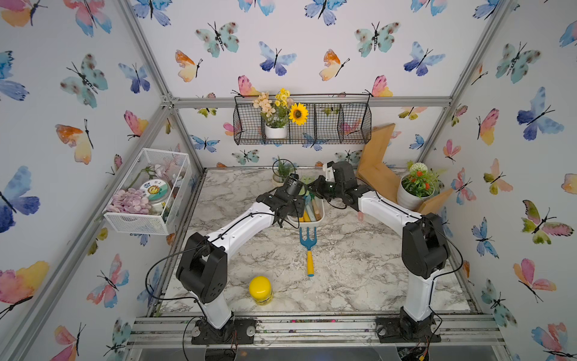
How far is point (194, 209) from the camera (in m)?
1.072
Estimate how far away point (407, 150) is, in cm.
116.8
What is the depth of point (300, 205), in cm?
78.8
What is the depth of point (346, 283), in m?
0.857
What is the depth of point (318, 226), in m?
1.000
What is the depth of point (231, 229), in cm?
51.5
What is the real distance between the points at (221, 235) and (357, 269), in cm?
60.6
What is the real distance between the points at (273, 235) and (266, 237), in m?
0.030
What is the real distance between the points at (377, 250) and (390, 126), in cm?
53.8
